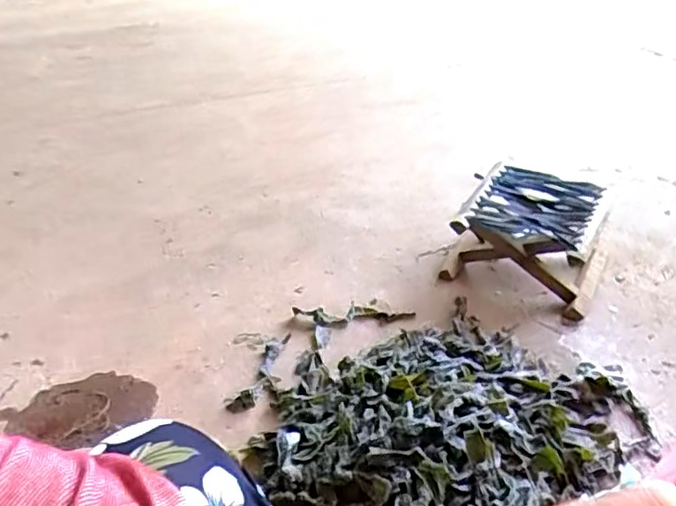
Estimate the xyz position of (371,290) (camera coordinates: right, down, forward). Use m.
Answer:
(0.061, 0.069, 1.088)

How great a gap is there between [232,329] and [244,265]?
0.172m

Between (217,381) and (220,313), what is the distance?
15.8 centimetres

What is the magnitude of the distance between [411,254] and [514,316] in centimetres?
24.7

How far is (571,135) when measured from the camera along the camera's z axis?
5.262 feet

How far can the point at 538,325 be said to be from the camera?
3.286 ft

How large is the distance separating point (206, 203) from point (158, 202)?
0.115 meters

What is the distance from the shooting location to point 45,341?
38.74 inches

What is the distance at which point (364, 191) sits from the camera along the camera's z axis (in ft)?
4.403

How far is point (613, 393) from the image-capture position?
0.845 metres

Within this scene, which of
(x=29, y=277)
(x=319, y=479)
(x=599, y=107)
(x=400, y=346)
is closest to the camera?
(x=319, y=479)

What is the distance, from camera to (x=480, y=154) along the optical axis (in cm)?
158.6

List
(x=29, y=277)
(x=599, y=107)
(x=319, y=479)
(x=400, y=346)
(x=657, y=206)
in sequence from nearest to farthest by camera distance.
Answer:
(x=319, y=479) → (x=400, y=346) → (x=29, y=277) → (x=657, y=206) → (x=599, y=107)

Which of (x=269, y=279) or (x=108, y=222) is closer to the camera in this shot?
(x=269, y=279)

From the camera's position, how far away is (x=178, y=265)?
1.142 m

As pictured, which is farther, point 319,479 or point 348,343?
point 348,343

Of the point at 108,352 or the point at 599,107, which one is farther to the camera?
the point at 599,107

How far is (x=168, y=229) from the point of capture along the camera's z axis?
1.214 m

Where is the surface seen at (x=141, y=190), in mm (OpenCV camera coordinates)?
(-453, -144, 1365)

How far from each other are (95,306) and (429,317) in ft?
1.946

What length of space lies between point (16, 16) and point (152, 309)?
1.532 metres

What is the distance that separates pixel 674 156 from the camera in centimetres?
151.3

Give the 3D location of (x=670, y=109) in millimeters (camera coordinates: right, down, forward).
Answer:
(989, -427, 1759)
